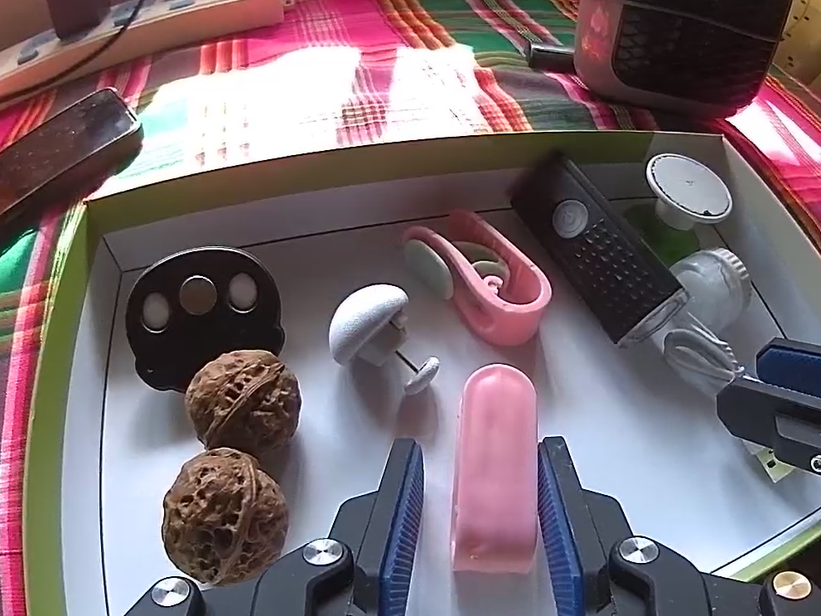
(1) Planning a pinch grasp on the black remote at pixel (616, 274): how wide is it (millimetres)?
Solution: 26 millimetres
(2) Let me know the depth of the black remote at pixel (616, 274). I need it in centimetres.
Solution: 14.9 centimetres
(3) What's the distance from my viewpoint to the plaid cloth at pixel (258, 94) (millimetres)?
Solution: 222 millimetres
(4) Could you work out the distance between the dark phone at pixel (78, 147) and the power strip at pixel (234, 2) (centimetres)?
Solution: 15.2 centimetres
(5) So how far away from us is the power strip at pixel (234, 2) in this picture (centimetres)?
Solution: 25.5 centimetres
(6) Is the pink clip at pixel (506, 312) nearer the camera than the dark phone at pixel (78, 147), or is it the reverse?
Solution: The pink clip
